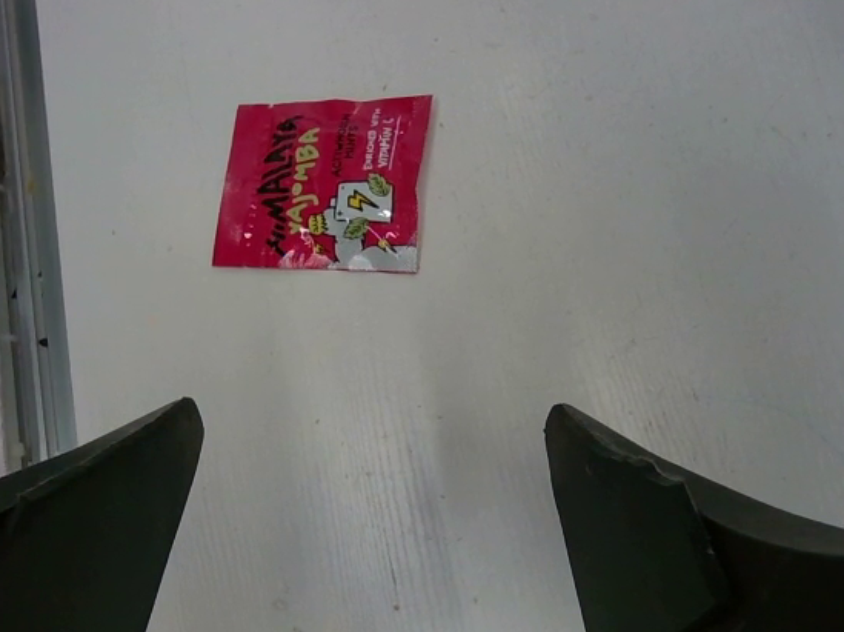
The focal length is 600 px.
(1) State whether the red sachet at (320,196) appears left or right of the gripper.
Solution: Left
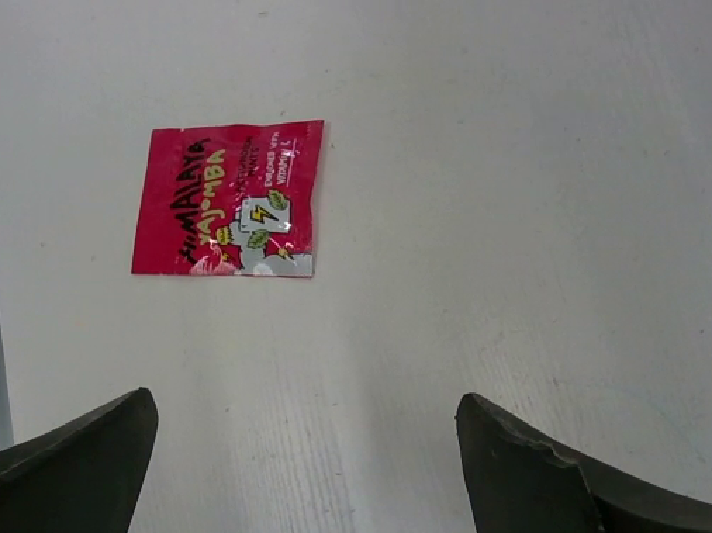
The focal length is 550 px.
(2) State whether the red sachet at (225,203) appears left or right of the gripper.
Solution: Left
